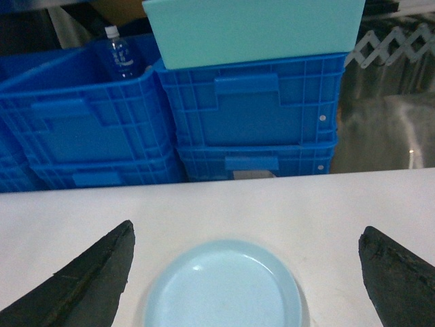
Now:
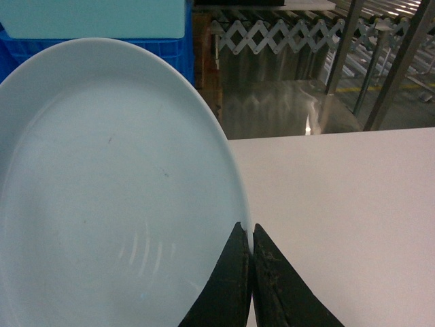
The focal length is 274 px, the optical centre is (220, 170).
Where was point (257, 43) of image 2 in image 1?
[365, 56]
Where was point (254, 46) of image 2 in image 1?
[362, 60]
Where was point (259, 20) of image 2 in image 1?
[370, 31]
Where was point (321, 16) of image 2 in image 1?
out of view
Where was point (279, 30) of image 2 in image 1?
[394, 39]
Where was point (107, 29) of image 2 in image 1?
[268, 49]
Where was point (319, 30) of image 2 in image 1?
out of view
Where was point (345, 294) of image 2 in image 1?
out of view
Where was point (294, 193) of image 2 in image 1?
out of view
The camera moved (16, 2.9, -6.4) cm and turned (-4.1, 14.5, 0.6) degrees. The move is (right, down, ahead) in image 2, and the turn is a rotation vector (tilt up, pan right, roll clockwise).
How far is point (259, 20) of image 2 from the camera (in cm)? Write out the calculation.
In image 1: (370, 31)
Lens distortion: small
With the camera's turn undone = (370, 31) rotated by (4.1, -14.5, -0.6) degrees = (292, 19)
Disparity in x = 292 - 259 = 33 px
Pixels from centre = 292 - 220 = 72 px
Depth = (focal length × move right - pixels from centre × move ahead) / disparity = (274 × 16 - 72 × (-6.4)) / 33 = (4384 - (-460.8)) / 33 = 4844.8 / 33 = 146.8 cm
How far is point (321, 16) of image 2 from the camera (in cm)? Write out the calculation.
In image 1: out of view, so can't triangulate
Estimated depth ≈ 155.4 cm
